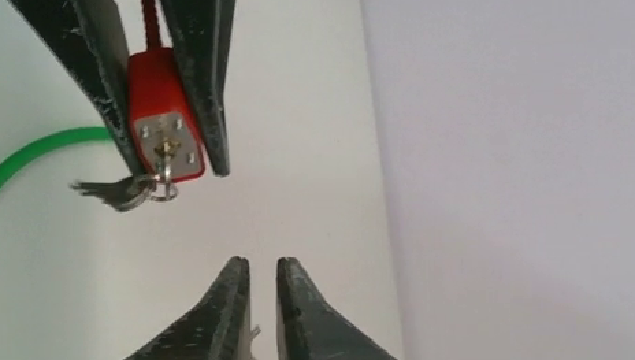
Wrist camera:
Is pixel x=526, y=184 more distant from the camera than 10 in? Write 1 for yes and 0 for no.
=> 1
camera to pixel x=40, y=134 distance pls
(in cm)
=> I'd estimate 42.5 cm.
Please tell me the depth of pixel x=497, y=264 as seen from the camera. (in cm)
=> 81.9 cm or so.
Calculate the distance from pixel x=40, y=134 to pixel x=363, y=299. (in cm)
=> Close to 49.2 cm.
